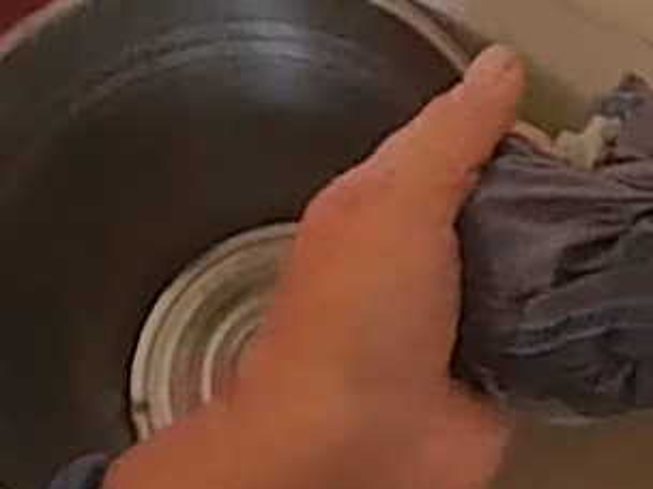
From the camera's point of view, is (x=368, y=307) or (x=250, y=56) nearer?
(x=368, y=307)

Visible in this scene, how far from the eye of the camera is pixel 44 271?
73.5 cm

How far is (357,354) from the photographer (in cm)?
29.9

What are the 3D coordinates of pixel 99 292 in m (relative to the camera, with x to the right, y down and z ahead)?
(-0.126, 0.026, 0.758)

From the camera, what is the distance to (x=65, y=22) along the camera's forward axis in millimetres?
670

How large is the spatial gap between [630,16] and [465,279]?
0.27 metres

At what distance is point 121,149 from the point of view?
721 millimetres

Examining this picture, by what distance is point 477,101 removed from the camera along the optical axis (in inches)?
12.93

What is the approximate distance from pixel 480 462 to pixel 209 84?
1.405 ft

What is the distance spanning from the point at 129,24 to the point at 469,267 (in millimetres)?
408

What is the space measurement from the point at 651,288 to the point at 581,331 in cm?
2.0

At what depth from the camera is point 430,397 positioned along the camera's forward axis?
12.34 inches

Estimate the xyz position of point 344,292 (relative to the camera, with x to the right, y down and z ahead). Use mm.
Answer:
(4, 11, 300)

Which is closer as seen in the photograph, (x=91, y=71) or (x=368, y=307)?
(x=368, y=307)

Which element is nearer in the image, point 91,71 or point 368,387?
point 368,387

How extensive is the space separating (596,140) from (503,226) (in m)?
0.03

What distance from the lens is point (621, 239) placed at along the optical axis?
30.4cm

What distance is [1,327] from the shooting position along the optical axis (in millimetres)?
735

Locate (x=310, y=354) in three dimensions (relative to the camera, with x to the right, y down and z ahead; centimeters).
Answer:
(-0.3, 2.5, 30.0)

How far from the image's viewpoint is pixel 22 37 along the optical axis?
665 millimetres

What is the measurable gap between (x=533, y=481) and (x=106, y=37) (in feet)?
1.13
